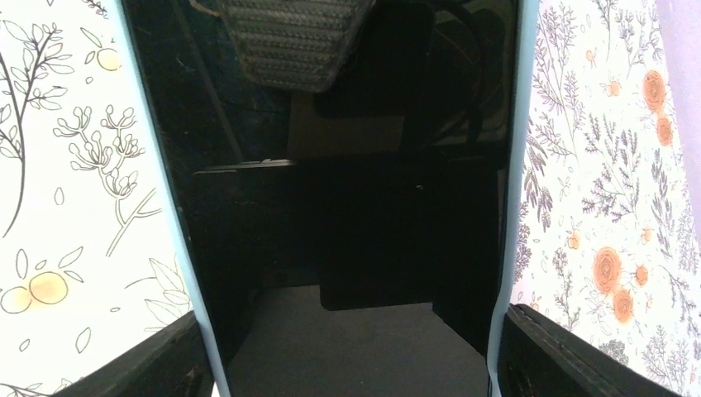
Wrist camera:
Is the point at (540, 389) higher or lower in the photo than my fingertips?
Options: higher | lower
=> lower
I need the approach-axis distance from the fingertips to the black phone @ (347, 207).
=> 0.9 cm
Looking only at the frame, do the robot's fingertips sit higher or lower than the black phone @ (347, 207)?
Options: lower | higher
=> lower
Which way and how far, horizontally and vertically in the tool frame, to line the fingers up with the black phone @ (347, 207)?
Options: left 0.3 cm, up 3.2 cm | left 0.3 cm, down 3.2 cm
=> left 0.3 cm, up 3.2 cm
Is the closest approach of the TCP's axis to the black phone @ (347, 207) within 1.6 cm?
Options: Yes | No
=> No
